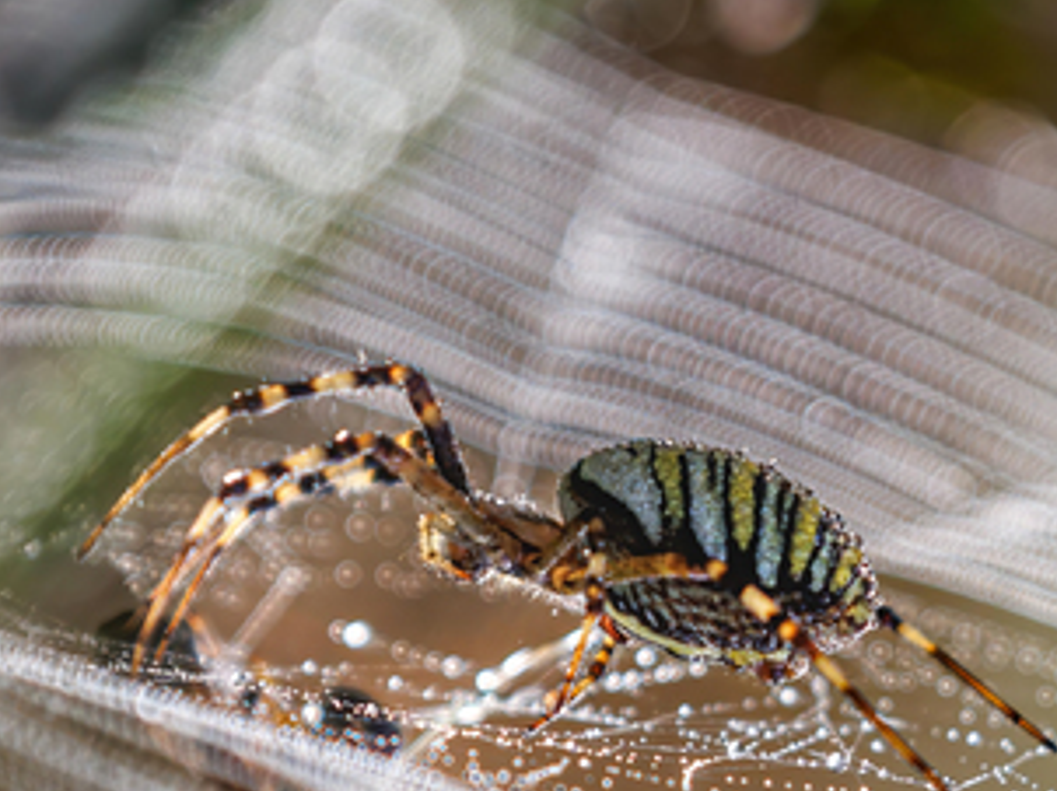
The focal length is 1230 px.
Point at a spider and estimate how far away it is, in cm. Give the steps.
Pixel: (596, 554)
Opposite edges: (162, 456), (1051, 743)
Size in the image = sqrt((1051 - 162)**2 + (743 - 456)**2) = 934 px
True size ~ 3.9 cm
Depth = focal length * true size / size in the image = 1230 * 3.9 / 934 = 5.1 cm
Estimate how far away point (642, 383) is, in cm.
7.6
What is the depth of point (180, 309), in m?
0.060
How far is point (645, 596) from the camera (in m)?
0.051
